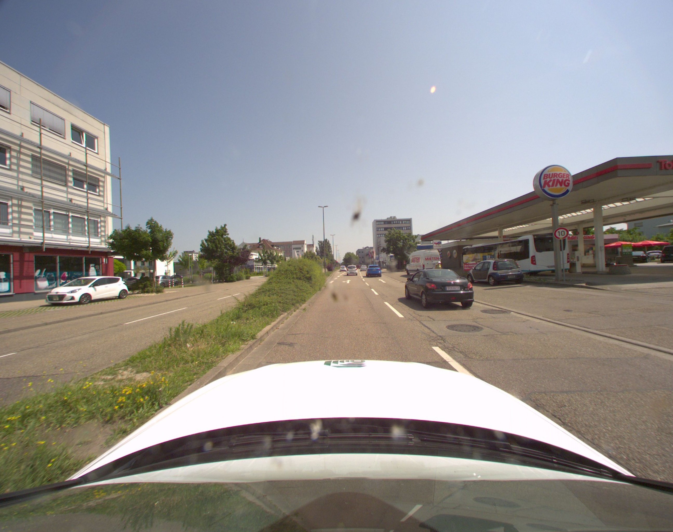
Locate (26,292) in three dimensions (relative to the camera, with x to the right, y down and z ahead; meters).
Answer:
(-19.66, 1.71, 15.71)

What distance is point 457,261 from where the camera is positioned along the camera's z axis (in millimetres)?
40881

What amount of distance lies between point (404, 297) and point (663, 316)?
746 centimetres

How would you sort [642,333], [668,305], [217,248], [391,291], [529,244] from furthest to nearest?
[217,248] > [529,244] > [391,291] > [668,305] > [642,333]

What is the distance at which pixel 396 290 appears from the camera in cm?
1508

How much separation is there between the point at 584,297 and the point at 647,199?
21.3 metres

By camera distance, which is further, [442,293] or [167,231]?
[167,231]

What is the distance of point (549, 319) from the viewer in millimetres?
6514

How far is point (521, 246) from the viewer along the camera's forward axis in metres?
19.2

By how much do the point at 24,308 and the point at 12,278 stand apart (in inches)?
183

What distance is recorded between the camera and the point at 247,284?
1106 inches

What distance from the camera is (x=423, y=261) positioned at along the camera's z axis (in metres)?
26.0

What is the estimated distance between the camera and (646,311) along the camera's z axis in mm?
6409

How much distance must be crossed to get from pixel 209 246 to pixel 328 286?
1794 centimetres

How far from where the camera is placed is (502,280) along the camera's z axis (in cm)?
1448

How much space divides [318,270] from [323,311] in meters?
7.11

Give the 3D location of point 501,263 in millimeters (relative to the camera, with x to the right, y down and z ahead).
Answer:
(9605, -83, 15085)

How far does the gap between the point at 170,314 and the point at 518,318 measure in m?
11.6

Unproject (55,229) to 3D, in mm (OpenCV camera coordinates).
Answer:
(-20196, -2464, 17812)

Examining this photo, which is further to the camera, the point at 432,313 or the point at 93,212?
the point at 93,212

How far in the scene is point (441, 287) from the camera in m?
7.74

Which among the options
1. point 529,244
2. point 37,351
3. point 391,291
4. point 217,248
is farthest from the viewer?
point 217,248

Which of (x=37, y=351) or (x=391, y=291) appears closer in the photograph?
(x=37, y=351)
